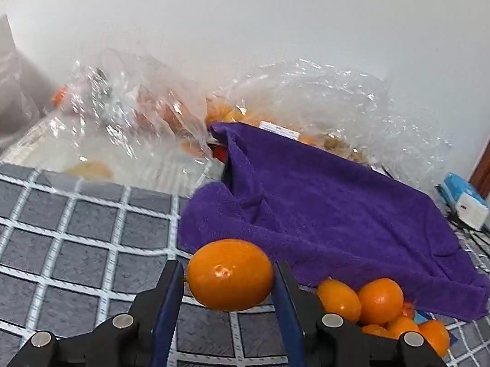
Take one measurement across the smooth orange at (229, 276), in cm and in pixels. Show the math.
Real size ≈ 2.9 cm
Edges: (229, 239), (229, 310)
Size in the image = 310 - 239 = 71 px
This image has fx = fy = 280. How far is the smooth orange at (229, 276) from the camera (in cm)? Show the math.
Distance from the camera = focal length · real size / size in the image = 280 · 2.9 / 71 = 11.4 cm
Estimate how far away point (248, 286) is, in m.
0.104
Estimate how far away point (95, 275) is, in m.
0.161
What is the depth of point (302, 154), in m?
0.355
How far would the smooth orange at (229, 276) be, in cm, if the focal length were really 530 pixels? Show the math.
Distance from the camera = focal length · real size / size in the image = 530 · 2.9 / 71 = 21.6 cm
